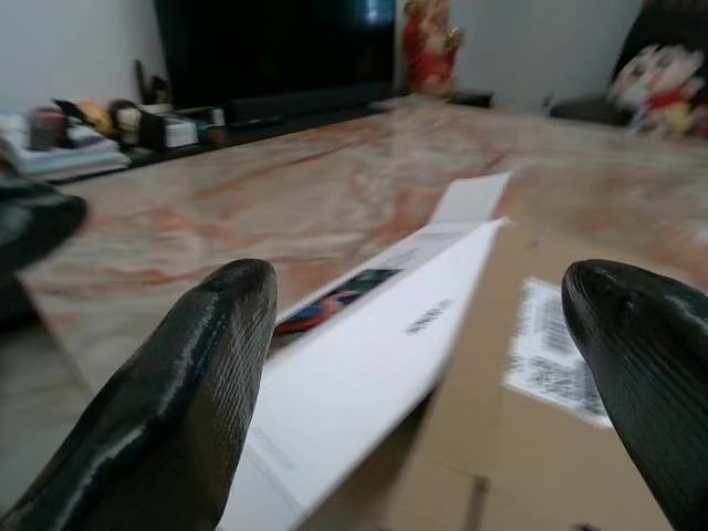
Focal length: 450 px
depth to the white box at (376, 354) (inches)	8.7
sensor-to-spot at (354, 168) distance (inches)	23.7
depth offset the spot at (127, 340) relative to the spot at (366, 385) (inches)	3.5
